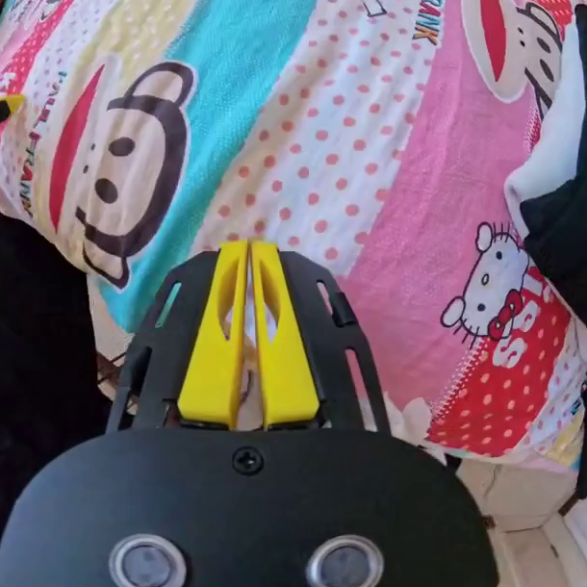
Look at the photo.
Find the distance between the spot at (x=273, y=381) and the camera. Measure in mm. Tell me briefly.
In this image, the depth of the spot at (x=273, y=381) is roughly 70 millimeters.
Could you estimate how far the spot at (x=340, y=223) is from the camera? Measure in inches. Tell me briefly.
The spot at (x=340, y=223) lies at roughly 7.8 inches from the camera.
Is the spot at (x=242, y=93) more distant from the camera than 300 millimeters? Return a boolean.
false
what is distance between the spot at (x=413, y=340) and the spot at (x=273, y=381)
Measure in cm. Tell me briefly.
The spot at (x=273, y=381) lies at a distance from the spot at (x=413, y=340) of about 17.1 centimeters.
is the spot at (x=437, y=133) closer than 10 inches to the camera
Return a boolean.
true
